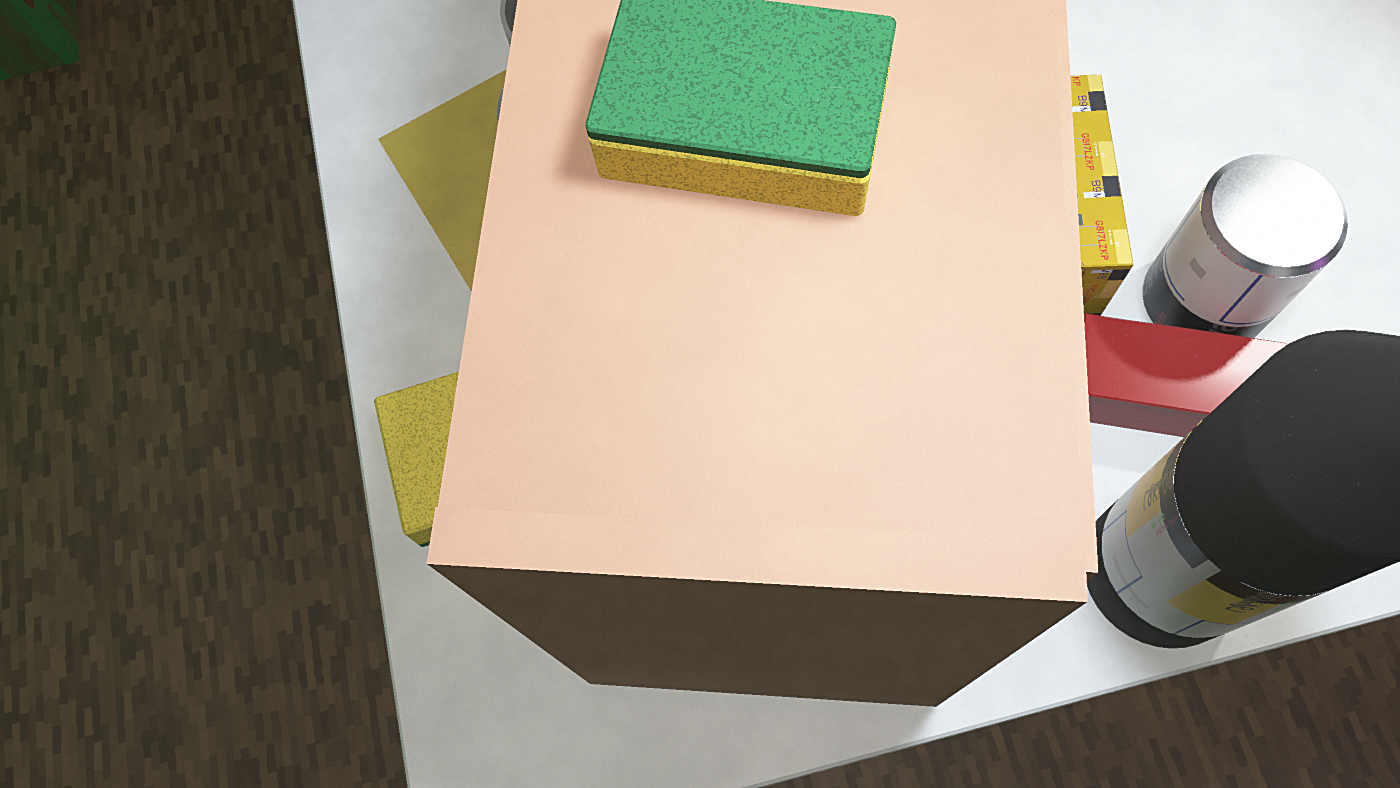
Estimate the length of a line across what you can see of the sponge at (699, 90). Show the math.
Real size ≈ 8.9 cm
Endpoints: (599, 75), (880, 117)
Apparent size = √((880 − 599)² + (117 − 75)²) = 284 px
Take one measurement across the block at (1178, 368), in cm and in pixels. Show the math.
Real size ≈ 6.1 cm
Endpoints: (1169, 434), (1185, 328)
Apparent size = √((1185 − 1169)² + (434 − 328)²) = 107 px
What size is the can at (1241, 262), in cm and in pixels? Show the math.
Real size ≈ 10.4 cm
Endpoints: (1196, 329), (1308, 166)
Apparent size = √((1308 − 1196)² + (329 − 166)²) = 198 px
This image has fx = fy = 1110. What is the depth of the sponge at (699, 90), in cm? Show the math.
Depth = focal length × real size / apparent size = 1110 × 8.9 / 284 = 34.8 cm
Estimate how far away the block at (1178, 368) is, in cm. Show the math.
Depth = focal length × real size / apparent size = 1110 × 6.1 / 107 = 63.3 cm
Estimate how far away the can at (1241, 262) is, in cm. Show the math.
Depth = focal length × real size / apparent size = 1110 × 10.4 / 198 = 58.3 cm
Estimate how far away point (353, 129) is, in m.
0.770
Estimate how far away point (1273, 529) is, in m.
0.419
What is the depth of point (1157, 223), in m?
0.706
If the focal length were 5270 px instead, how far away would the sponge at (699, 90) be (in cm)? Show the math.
Depth = focal length × real size / apparent size = 5270 × 8.9 / 284 = 165.2 cm
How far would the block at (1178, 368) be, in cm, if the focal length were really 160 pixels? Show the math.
Depth = focal length × real size / apparent size = 160 × 6.1 / 107 = 9.1 cm
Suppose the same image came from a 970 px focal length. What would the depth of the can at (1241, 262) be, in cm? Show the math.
Depth = focal length × real size / apparent size = 970 × 10.4 / 198 = 50.9 cm
